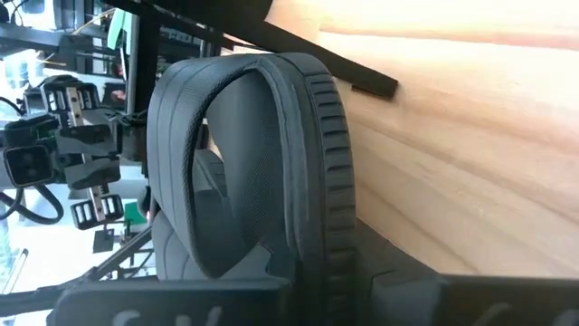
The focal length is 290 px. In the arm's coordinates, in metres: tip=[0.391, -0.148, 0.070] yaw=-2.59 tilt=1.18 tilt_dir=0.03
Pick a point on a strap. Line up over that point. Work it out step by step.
Strap: pixel (195, 118)
Going straight down, the gripper lands at: (449, 211)
Offset right in the image ~ -0.010 m
Offset up in the image ~ 0.035 m
Image right, in the arm's axes = (cos(yaw), sin(yaw)) = (cos(-2.59), sin(-2.59)) = (-0.852, -0.524)
Image up, in the arm's axes = (-sin(yaw), cos(yaw)) = (0.524, -0.852)
Move = offset right * image right + offset up * image up = -0.010 * (-0.852, -0.524) + 0.035 * (0.524, -0.852) = (0.027, -0.025) m
Goal = tip + move = (0.391, -0.148) + (0.027, -0.025) = (0.418, -0.173) m
Length of the move = sqrt(0.027**2 + (-0.025)**2) = 0.037 m
Lined up to begin with (within 0.02 m)? 0.037 >= 0.02, so no
